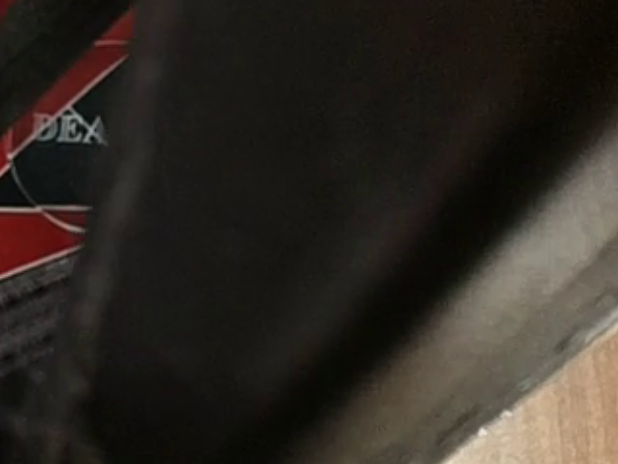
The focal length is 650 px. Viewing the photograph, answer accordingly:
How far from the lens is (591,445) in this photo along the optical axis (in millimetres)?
191

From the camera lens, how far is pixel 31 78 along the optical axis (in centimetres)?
9.4

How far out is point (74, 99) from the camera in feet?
0.58

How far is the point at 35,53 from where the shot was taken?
0.09 m

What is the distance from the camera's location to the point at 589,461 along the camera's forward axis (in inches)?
7.47
